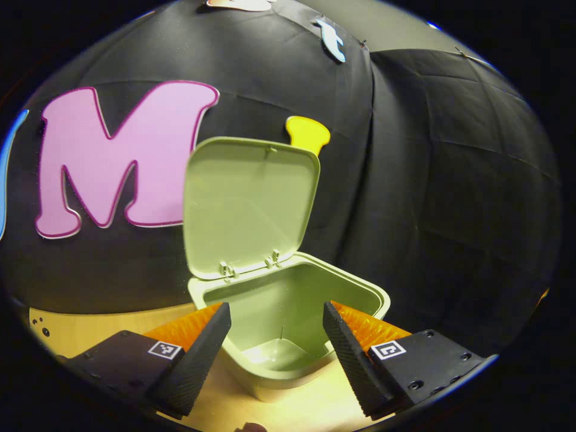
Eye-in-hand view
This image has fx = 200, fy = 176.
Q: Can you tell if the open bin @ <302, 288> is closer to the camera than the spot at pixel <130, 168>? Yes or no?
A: no
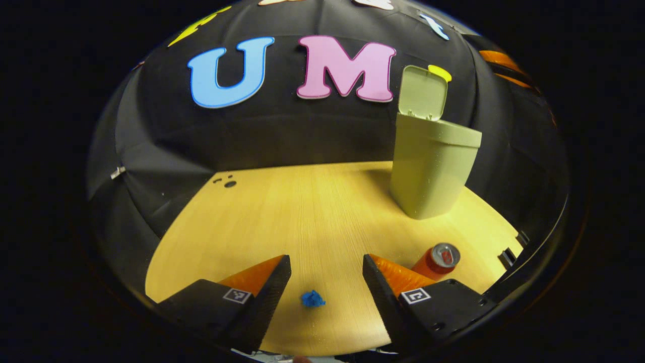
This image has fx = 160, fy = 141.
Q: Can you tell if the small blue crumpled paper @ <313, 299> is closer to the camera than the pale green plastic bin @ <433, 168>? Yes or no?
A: yes
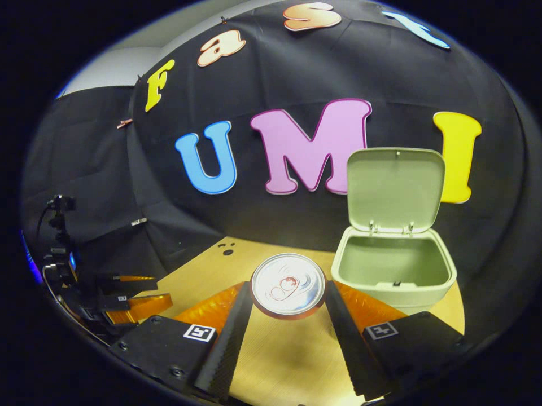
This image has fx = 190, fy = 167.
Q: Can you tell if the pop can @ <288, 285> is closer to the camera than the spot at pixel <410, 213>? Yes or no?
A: yes
